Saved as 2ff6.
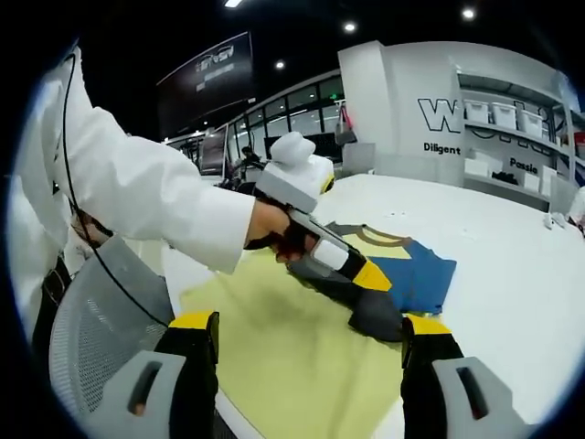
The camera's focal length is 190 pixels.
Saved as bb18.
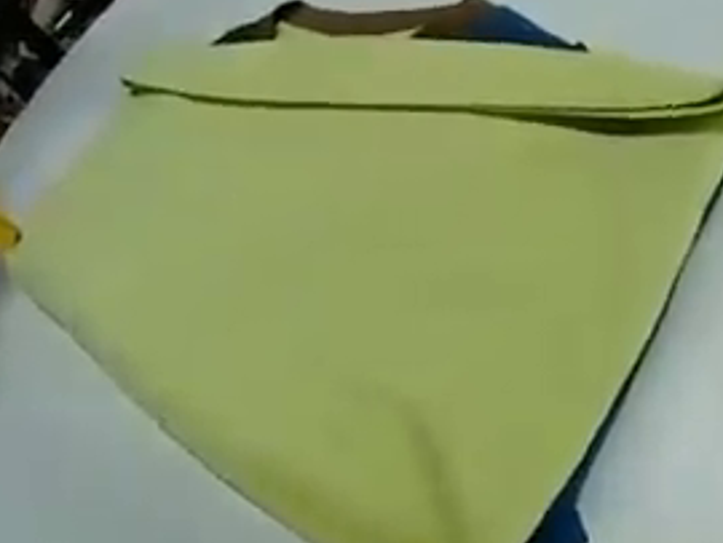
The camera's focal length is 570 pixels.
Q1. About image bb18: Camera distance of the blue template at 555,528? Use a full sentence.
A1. Along the camera's viewing axis, the blue template at 555,528 is 112 mm out.

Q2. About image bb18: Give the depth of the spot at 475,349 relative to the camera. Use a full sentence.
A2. The spot at 475,349 sits 137 mm from the camera.

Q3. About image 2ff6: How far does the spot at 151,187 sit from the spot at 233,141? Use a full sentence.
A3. As the crow flies, the spot at 233,141 to the spot at 151,187 is 6159 mm.

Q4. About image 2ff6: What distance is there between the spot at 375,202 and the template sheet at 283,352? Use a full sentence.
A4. distance from the spot at 375,202 to the template sheet at 283,352 is roughly 578 mm

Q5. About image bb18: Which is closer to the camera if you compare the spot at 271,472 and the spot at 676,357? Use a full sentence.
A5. Between the spot at 676,357 and the spot at 271,472, the nearer to the camera turns out to be the spot at 676,357.

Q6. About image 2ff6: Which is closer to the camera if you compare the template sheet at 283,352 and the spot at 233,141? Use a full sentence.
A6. Of the template sheet at 283,352 and the spot at 233,141, the shallower in depth is the template sheet at 283,352.

